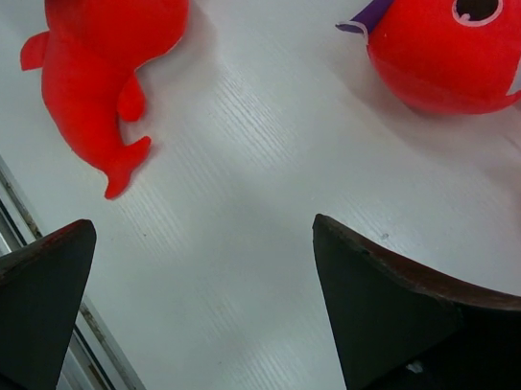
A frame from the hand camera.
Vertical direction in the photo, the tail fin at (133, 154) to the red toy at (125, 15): up.
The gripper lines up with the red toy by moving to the left.
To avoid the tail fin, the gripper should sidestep right.
